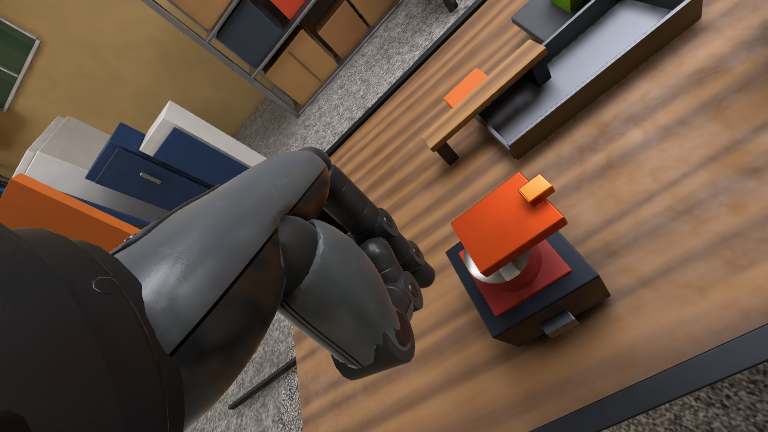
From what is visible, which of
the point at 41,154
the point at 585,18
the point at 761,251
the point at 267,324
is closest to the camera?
the point at 267,324

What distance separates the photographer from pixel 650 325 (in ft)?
1.11

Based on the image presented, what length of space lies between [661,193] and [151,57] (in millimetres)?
5262

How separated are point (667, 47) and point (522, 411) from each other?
21.44 inches

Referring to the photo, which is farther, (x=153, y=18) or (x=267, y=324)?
(x=153, y=18)

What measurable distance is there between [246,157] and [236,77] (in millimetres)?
1952

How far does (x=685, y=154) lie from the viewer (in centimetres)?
38.2

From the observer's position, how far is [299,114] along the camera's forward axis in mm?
3453

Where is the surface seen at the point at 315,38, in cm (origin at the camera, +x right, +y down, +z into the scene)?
(-72.2, -187.1, 326.1)

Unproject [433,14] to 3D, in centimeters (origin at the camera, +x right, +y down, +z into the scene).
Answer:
(40.9, -166.6, 255.7)

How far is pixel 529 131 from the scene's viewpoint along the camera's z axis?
48.7 centimetres

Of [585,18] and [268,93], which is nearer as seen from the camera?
[585,18]

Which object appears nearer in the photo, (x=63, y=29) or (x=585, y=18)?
(x=585, y=18)

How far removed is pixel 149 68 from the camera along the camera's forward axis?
402.3 centimetres

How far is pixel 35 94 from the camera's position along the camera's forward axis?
12.690ft

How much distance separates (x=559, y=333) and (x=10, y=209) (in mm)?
1613

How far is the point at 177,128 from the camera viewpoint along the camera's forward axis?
266.7 cm

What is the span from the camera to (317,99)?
3.37 m

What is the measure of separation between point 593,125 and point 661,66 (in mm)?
113

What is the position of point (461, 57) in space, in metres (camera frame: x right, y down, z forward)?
(0.184, -0.377, 0.735)

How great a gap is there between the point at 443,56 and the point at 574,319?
682 millimetres

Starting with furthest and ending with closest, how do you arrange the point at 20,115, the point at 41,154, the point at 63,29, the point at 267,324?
the point at 20,115, the point at 63,29, the point at 41,154, the point at 267,324

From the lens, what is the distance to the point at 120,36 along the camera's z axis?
3724mm
